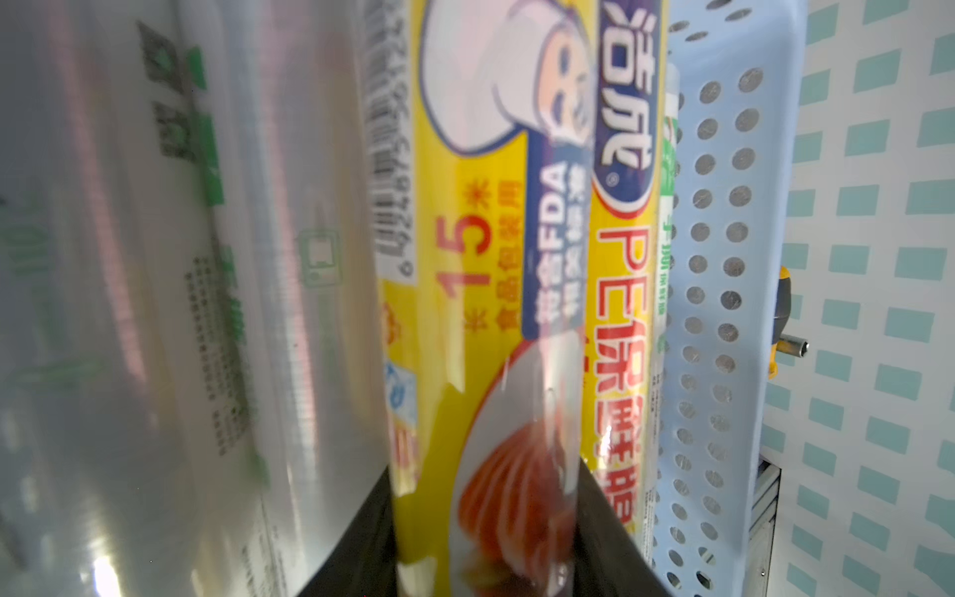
(1) in gripper frame, up/down to the perforated basket located at column 737, row 42? Tell me briefly.
Solution: About 111 millimeters up.
(2) Need the left-right offset of the perforated basket located at column 737, row 42 wrt the fingertips. Answer in a sentence.
Solution: It's 103 millimeters to the right.
(3) Along the gripper's pointing direction, how far is the fingertip plane from the perforated basket located at column 737, row 42? Tell me briefly.
Solution: Approximately 99 millimeters.
